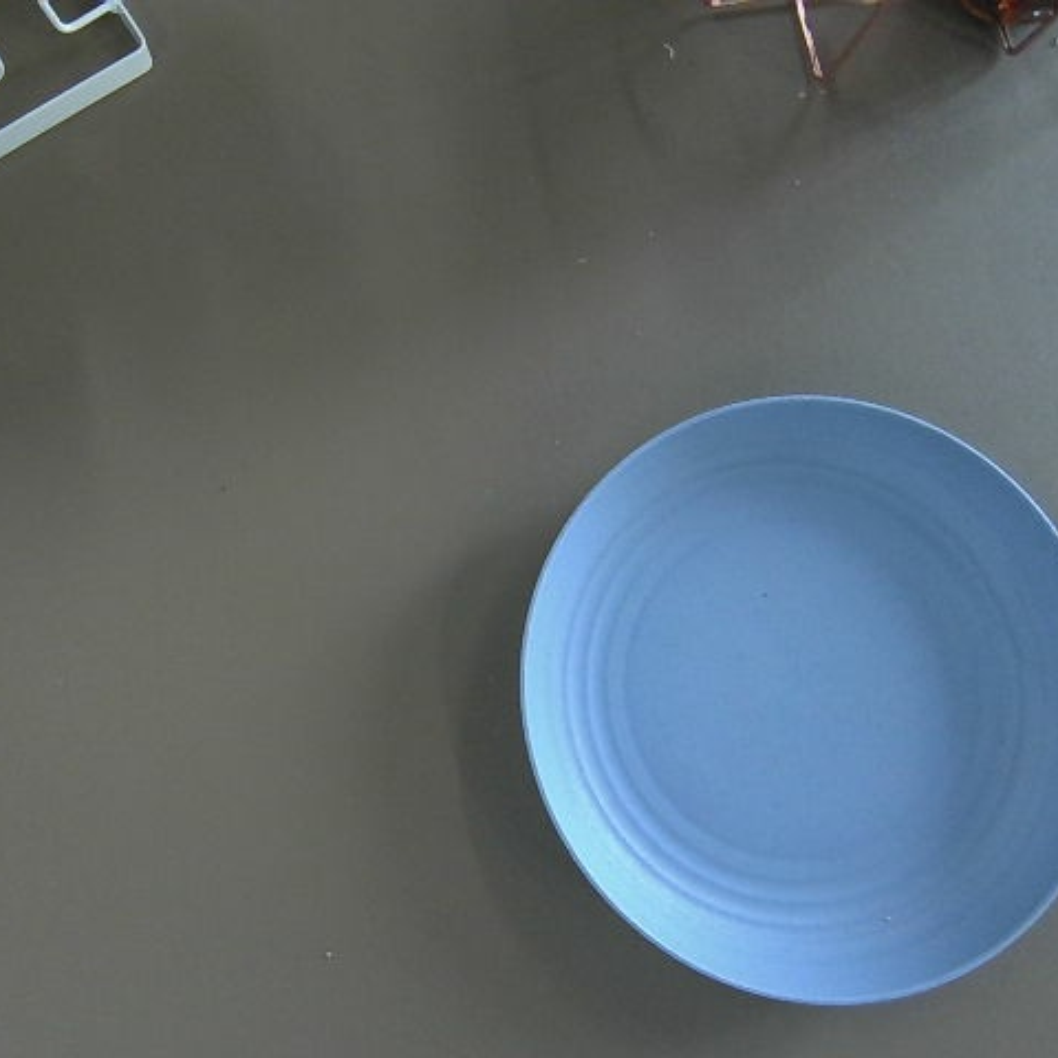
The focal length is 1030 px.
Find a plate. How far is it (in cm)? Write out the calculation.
Location: (818, 695)
Endpoints: (811, 395), (811, 1003)
Size in pixels = 1003 - 395 = 608 px
Actual size: about 22.7 cm
Distance = focal length * actual size / size in pixels = 1030 * 22.7 / 608 = 38.5 cm
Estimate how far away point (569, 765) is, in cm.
39.3
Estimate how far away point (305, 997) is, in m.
0.39
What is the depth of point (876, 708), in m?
0.41
